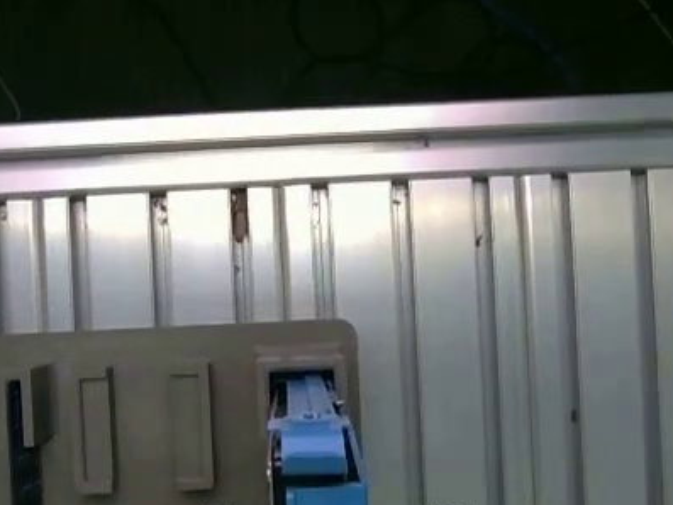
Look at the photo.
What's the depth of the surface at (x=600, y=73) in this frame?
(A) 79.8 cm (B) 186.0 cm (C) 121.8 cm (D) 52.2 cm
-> (C)
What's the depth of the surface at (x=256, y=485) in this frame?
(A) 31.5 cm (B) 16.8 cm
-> (A)
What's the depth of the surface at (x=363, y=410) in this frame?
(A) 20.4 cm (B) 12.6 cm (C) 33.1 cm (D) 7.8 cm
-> (C)
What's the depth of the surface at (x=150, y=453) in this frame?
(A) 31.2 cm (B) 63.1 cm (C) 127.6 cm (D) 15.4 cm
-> (A)
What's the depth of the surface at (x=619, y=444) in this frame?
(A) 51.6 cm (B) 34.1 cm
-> (B)
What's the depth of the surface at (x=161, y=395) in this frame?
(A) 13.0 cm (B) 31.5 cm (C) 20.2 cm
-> (B)
